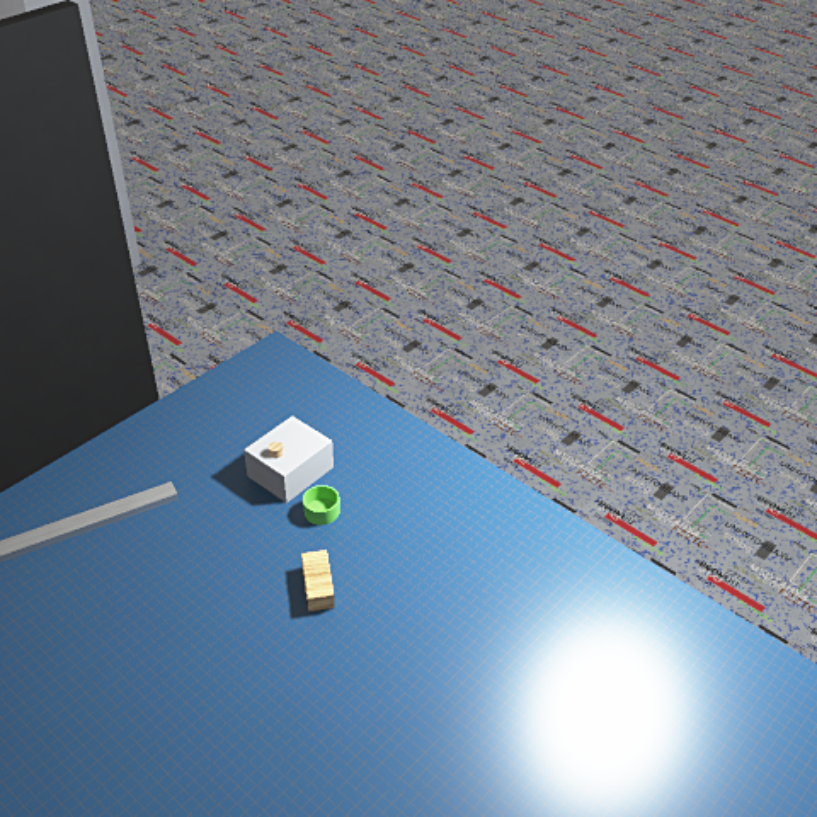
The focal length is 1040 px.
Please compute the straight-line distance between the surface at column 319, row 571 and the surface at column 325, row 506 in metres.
0.099 m
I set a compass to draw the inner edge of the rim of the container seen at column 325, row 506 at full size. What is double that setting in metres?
0.033 m
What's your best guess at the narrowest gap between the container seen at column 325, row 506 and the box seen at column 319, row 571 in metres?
0.049 m
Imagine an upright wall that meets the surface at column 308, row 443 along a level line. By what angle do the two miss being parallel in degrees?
89°
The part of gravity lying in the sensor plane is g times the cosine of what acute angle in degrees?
42°
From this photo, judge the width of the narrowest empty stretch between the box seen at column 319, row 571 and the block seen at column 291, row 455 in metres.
0.086 m
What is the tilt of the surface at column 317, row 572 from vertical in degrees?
90°
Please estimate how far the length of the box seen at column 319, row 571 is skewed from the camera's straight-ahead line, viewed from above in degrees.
11°
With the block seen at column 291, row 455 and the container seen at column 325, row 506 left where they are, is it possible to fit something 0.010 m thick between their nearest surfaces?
yes
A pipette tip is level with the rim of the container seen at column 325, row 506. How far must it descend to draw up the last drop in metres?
0.017 m
